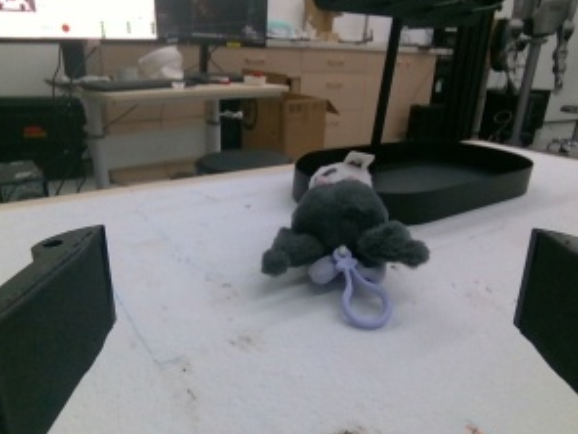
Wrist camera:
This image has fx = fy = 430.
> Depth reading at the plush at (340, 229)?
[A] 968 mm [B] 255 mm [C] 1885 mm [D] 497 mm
B
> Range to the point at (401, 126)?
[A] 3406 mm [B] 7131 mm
A
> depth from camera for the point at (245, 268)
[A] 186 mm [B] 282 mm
B
